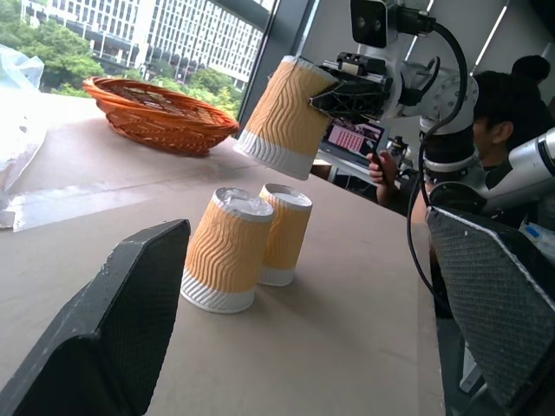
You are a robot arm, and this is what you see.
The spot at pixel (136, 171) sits 46.4 cm from the camera.
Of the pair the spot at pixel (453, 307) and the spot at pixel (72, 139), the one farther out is the spot at pixel (72, 139).
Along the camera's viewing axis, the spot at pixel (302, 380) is 23.4 cm out.
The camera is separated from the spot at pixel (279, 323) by 28.2 cm.
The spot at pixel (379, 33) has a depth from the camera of 32.7 cm.
